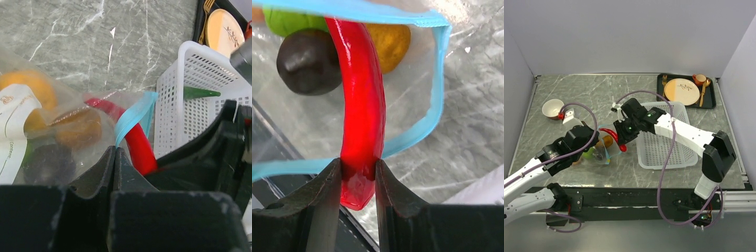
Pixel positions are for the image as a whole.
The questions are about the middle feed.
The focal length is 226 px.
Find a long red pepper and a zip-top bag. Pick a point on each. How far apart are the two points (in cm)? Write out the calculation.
Long red pepper: pixel (361, 97), depth ≈ 11.9 cm
Zip-top bag: pixel (316, 123), depth ≈ 31.2 cm
Difference across the image ≈ 6.7 cm
Depth difference = 31.2 − 11.9 = 19.3 cm
Total distance = √(difference across the image² + depth difference²) = √(6.7² + 19.3²) = 20.4 cm
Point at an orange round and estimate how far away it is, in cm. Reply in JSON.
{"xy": [393, 40], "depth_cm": 21.7}
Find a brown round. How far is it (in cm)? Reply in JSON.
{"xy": [309, 62], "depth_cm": 21.2}
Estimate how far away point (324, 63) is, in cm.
21.4
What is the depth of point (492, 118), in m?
0.23
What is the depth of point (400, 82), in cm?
25.4
